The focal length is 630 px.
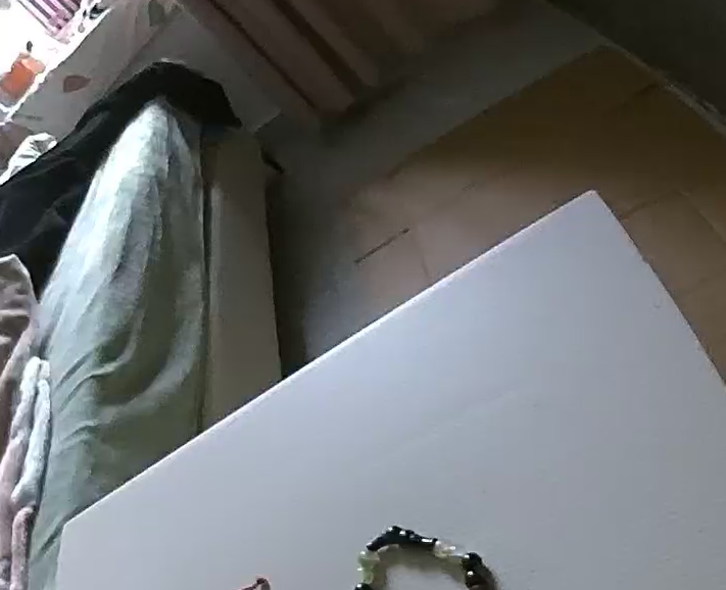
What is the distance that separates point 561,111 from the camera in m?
1.118

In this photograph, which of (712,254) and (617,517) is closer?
(617,517)

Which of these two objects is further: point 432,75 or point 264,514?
point 432,75

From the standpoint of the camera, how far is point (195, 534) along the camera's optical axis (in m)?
0.325

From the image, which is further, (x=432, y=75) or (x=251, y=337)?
(x=432, y=75)

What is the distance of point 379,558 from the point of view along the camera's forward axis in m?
0.245

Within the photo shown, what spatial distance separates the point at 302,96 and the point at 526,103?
0.588 m

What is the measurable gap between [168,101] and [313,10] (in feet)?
1.425

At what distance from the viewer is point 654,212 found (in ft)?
2.766

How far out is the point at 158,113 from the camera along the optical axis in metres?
1.134

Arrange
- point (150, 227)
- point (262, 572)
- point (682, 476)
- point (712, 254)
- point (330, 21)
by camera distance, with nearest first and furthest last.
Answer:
point (682, 476) → point (262, 572) → point (712, 254) → point (150, 227) → point (330, 21)

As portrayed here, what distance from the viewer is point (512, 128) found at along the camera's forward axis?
117.0 cm

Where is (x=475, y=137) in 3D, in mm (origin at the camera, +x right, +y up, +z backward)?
(219, 323, -1224)

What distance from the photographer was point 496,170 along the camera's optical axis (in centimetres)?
111.8

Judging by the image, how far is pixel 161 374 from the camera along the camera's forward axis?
690 mm

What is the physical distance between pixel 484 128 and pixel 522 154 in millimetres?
150

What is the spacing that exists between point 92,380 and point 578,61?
42.97 inches

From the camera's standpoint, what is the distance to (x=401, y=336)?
0.319 m

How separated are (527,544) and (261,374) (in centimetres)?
70.7

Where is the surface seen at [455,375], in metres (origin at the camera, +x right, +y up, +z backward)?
(0.042, -0.036, -0.280)

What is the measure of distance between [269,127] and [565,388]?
5.163ft

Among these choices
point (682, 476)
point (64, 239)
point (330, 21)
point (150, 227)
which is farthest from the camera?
point (330, 21)

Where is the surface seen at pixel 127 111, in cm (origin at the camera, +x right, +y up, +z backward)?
(-45.6, 38.6, -116.0)
